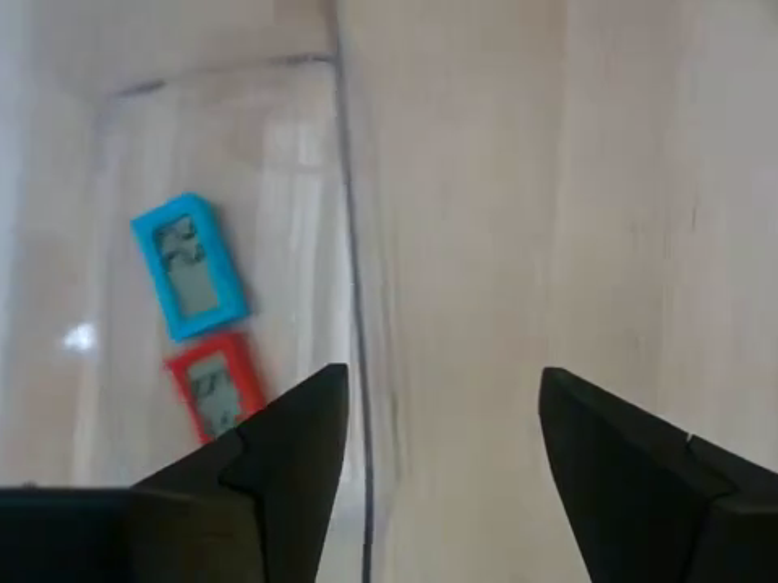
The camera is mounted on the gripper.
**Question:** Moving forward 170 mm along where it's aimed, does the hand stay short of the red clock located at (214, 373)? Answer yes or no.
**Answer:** No

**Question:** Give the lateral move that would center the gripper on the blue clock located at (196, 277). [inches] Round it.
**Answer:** Should be 4 in left.

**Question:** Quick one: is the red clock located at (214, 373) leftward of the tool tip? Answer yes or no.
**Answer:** Yes

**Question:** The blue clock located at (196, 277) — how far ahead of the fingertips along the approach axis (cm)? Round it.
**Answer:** Around 13 cm forward.

